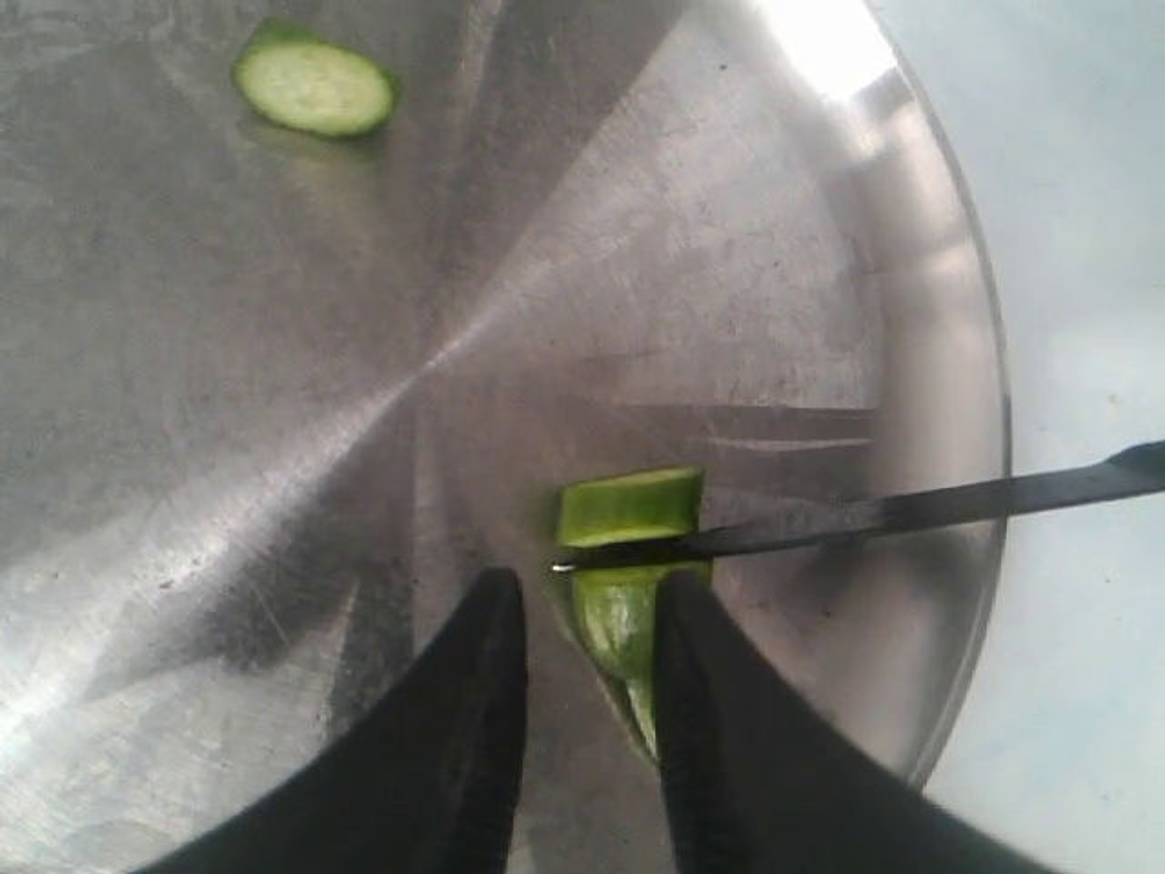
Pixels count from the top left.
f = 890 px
Query: What does the round slice at pixel [312, 82] measure across?
Result: 1.7 centimeters
Query: how far away is the round slice at pixel [312, 82] from the green pepper at pixel [628, 581]
Result: 10.3 centimeters
Query: camera to the green pepper at pixel [628, 581] distance pls
Result: 15.6 centimeters
Query: Estimate the camera's range to the round slice at pixel [312, 82].
Result: 15.8 centimeters
